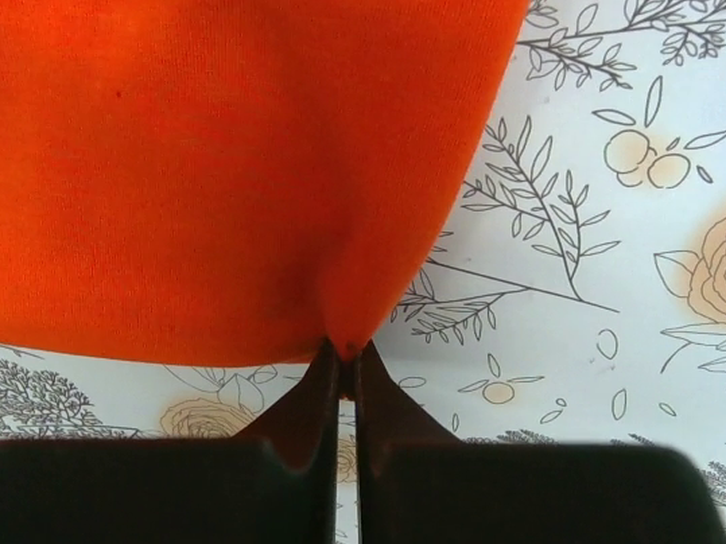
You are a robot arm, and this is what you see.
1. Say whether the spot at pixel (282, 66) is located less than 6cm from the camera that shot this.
No.
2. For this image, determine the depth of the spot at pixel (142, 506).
Maybe 3.1cm.
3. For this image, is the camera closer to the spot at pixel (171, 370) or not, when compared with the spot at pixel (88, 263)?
No.
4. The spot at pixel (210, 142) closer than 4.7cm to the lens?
No.
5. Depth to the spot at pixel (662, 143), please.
11.0cm or so.
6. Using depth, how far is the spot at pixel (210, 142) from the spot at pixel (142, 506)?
That's roughly 9.6cm.
